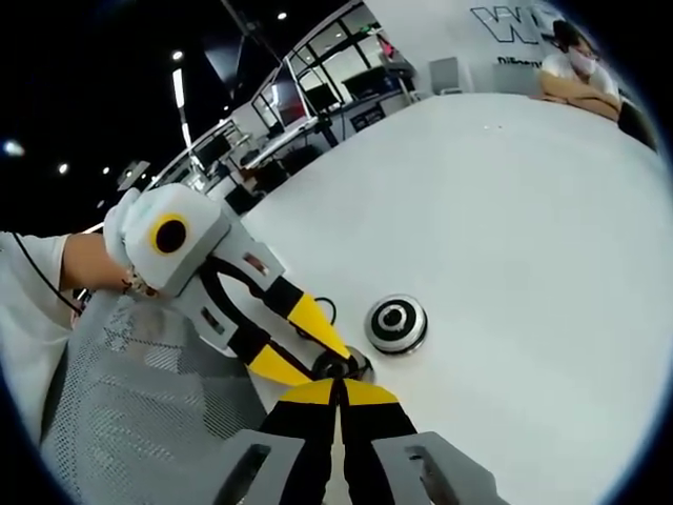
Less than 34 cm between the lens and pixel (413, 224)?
Yep
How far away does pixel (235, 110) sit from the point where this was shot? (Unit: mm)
3914 mm
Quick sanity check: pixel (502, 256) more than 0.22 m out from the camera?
Nope
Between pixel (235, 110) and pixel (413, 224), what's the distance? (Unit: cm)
583 cm
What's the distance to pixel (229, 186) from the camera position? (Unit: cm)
323 cm
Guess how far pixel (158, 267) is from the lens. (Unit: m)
0.11 m
